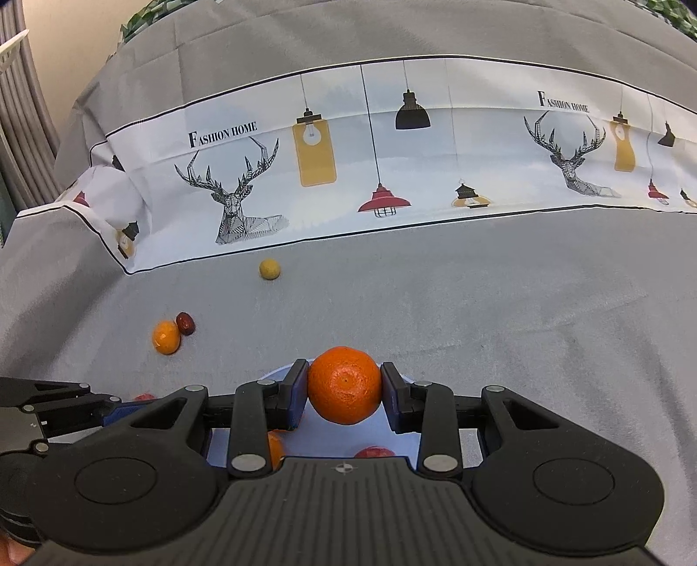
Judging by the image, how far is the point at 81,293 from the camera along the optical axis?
14.51 inches

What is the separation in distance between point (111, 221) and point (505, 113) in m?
0.688

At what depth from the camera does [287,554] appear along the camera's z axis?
0.115ft

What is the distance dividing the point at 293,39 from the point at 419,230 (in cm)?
37.4

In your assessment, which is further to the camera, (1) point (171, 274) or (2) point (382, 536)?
(1) point (171, 274)

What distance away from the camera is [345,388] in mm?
120

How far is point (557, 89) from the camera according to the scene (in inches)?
15.65

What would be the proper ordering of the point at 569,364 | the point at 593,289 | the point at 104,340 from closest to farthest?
the point at 569,364 → the point at 593,289 → the point at 104,340

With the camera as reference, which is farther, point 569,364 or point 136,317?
point 136,317

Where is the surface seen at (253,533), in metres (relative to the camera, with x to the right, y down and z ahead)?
(-0.014, 0.037, 0.039)

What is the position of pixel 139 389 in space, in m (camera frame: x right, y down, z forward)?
(-0.237, 0.112, 0.308)

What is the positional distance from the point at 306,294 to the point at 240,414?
1.005 feet

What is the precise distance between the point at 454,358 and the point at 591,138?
518 millimetres

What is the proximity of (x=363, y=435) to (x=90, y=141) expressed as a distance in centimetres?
75.0

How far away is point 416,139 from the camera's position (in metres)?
0.479

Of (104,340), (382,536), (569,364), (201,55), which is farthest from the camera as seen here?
(201,55)

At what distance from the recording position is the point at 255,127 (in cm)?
48.5

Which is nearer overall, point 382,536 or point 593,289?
point 382,536

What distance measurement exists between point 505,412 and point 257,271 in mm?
389

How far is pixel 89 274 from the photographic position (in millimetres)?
385

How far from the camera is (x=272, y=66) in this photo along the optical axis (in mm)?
430

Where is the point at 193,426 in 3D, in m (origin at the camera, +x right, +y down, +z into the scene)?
(-0.037, 0.033, 0.068)

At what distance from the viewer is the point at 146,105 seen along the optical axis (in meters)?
0.442
